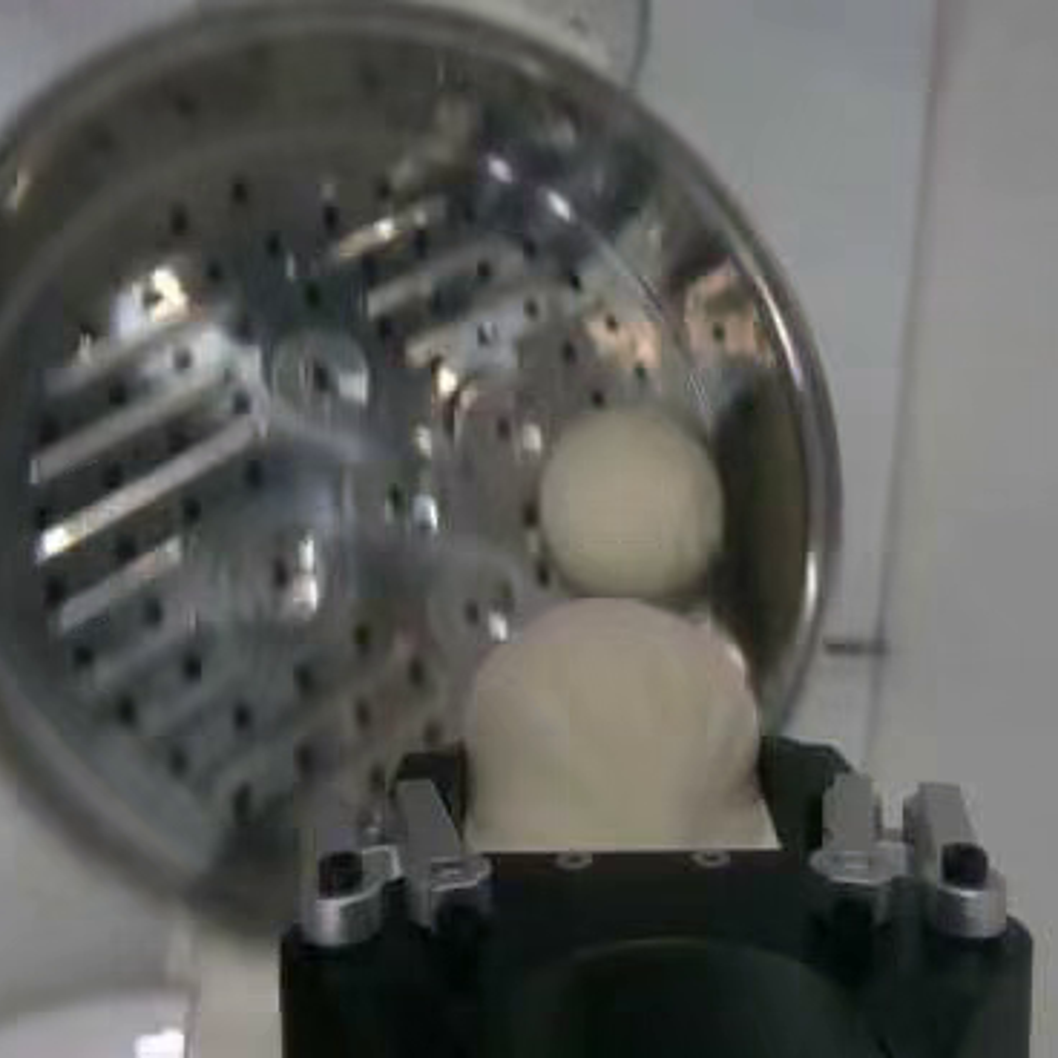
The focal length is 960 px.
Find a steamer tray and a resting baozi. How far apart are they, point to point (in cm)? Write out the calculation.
Steamer tray: pixel (228, 490), depth ≈ 33.3 cm
Resting baozi: pixel (633, 501), depth ≈ 35.8 cm
Difference across the image ≈ 14.3 cm
Depth difference = 35.8 - 33.3 = 2.5 cm
Distance = √(difference across the image² + depth difference²) = √(14.3² + 2.5²) = 14.5 cm
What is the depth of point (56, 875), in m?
0.423
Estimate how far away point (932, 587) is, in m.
0.583
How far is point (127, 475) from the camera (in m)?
0.321
